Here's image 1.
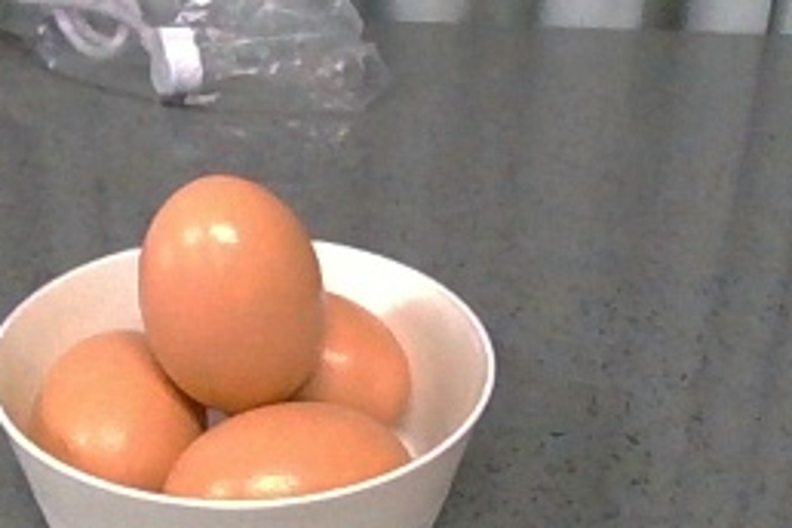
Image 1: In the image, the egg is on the left.
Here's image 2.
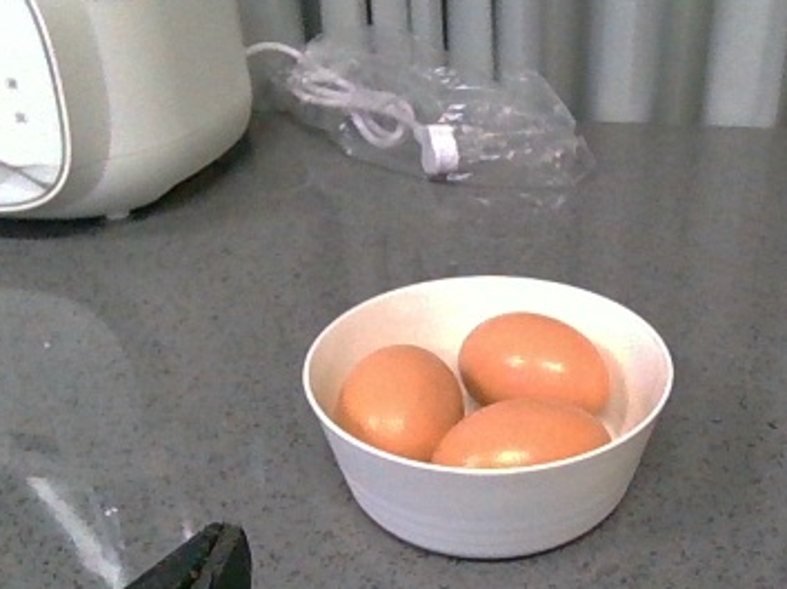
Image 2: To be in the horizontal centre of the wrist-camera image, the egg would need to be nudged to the left.
